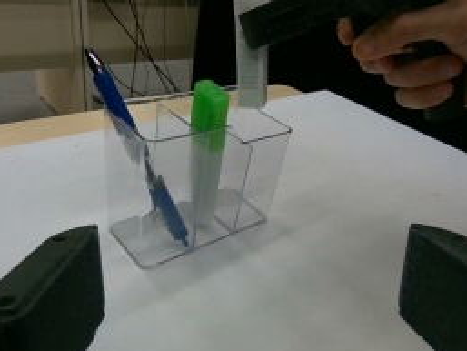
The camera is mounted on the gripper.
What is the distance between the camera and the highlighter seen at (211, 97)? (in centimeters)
approx. 24.0 centimeters
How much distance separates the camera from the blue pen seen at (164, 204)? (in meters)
approx. 0.254 meters
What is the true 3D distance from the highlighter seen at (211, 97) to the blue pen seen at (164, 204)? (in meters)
approx. 0.073 meters
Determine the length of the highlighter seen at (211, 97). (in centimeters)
approx. 9.8 centimeters
